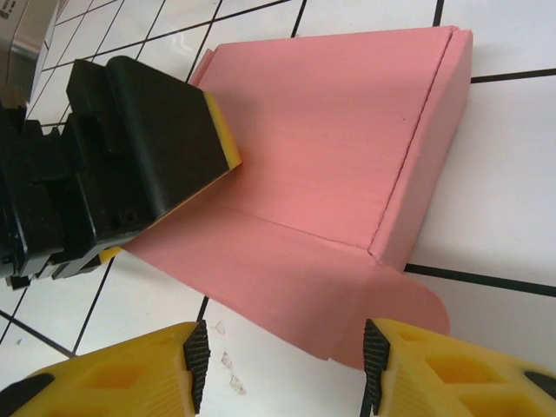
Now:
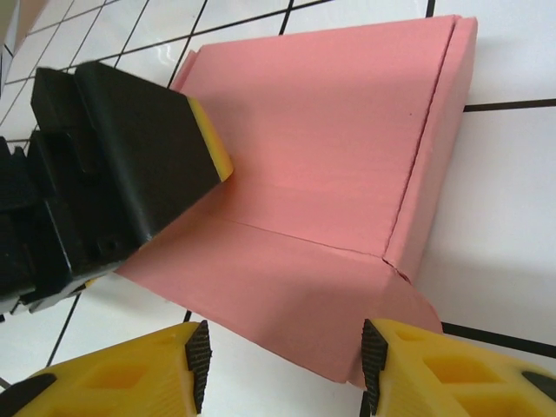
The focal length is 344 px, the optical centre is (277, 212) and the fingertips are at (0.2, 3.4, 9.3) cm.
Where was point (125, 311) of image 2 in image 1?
[152, 281]
